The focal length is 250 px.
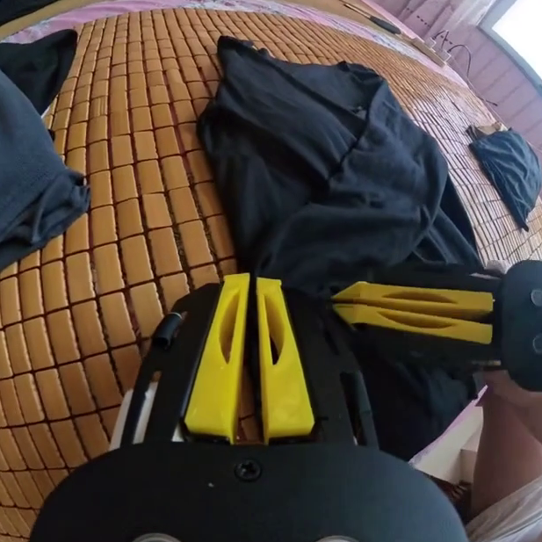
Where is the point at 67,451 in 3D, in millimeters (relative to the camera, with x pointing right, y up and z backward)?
(-136, -122, -103)

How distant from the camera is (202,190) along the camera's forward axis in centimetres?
18.7

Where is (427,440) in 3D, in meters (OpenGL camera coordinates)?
(0.153, -0.162, -0.177)

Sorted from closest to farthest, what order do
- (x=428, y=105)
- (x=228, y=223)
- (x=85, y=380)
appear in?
(x=85, y=380), (x=228, y=223), (x=428, y=105)

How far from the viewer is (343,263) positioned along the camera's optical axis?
194 millimetres

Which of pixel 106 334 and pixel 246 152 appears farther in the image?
pixel 246 152

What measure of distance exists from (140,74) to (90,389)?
31.7cm

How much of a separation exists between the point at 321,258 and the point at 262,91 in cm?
18.7

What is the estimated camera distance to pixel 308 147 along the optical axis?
212mm

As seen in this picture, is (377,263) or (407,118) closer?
(377,263)

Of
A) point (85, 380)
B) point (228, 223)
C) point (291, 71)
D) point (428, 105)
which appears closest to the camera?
point (85, 380)

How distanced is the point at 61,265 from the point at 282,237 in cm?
16.5

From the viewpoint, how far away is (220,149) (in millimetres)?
195

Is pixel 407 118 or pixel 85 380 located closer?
pixel 85 380

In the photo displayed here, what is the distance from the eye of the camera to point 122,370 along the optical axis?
13.3cm

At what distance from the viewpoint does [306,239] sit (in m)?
0.19

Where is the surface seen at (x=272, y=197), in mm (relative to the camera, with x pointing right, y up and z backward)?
(2, 60, -197)

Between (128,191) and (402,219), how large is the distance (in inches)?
9.65

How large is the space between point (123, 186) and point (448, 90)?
3.084 ft

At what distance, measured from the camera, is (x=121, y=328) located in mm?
140

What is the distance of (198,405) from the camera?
63mm

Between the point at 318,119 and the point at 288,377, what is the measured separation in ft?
0.81

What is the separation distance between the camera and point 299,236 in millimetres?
189
